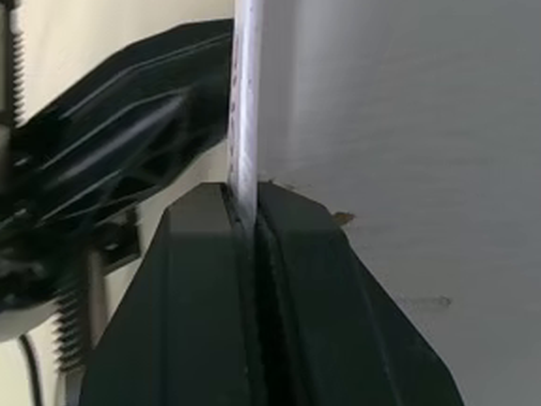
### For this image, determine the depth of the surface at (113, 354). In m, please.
0.066 m

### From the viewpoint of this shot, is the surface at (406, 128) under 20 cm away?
yep

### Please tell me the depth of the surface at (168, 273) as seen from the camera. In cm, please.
7.3 cm

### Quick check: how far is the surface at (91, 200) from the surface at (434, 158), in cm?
8.0 cm

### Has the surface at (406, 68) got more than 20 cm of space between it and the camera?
nope

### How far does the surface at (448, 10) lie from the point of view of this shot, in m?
0.116 m

